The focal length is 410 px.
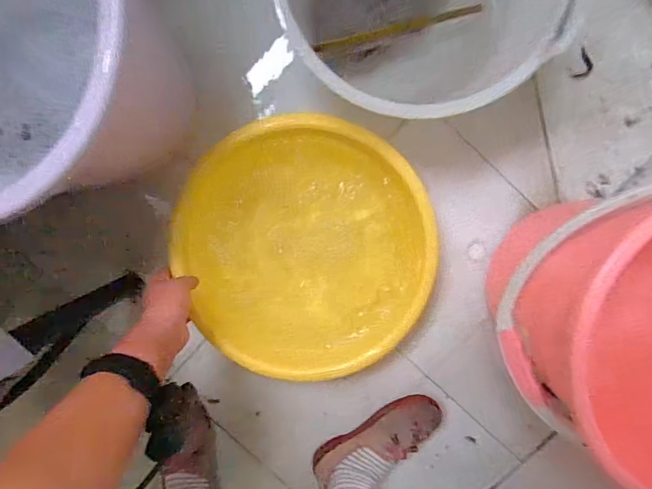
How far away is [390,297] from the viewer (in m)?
0.575

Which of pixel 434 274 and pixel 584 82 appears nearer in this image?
pixel 434 274

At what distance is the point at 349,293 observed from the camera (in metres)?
0.590

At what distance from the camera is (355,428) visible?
0.669 m

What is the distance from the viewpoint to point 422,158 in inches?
25.89

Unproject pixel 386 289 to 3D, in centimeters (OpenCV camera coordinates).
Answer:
(8.2, 6.3, 57.8)

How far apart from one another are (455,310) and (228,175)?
423 mm

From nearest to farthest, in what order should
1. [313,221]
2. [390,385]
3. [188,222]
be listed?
1. [188,222]
2. [313,221]
3. [390,385]

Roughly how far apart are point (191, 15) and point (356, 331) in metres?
0.491

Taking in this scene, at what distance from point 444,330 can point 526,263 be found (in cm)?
27.0

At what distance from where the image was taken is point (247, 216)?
0.563 meters

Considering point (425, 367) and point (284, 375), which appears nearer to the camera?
point (284, 375)

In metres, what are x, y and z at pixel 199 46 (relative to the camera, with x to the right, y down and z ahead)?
(-0.180, -0.280, 0.570)

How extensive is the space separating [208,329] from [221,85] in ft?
1.172

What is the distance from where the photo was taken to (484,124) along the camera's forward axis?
60.9 centimetres

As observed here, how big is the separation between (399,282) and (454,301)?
6.51 inches

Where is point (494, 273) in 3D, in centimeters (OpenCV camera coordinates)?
(25.8, 4.4, 65.0)

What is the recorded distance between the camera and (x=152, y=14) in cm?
53.2

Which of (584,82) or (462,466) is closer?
(584,82)

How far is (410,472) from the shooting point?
670 millimetres

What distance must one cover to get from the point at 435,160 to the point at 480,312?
0.253 metres

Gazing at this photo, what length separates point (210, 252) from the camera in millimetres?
551

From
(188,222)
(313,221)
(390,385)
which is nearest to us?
(188,222)
